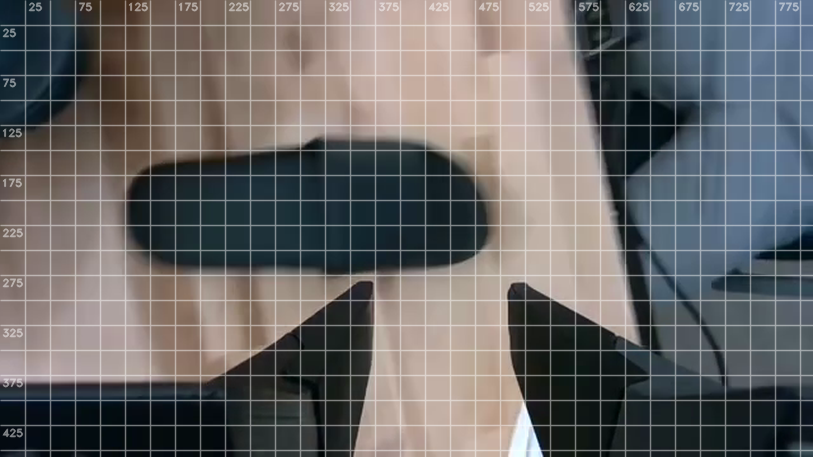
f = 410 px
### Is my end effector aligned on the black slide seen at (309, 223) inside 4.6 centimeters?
No

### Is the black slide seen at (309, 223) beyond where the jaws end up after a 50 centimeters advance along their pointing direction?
No

